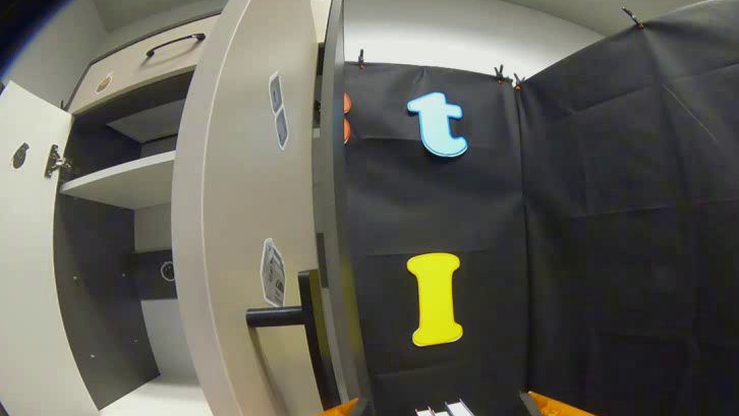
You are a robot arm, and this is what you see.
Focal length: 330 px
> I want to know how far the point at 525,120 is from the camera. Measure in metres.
1.037 m
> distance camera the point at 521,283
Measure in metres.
0.930 m
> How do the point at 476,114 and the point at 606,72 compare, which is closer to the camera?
The point at 606,72
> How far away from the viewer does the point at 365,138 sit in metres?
1.012 m
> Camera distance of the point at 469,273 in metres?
0.932 m
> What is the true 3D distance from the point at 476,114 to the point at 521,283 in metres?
0.682 m
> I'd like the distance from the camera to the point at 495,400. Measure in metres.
0.837 m
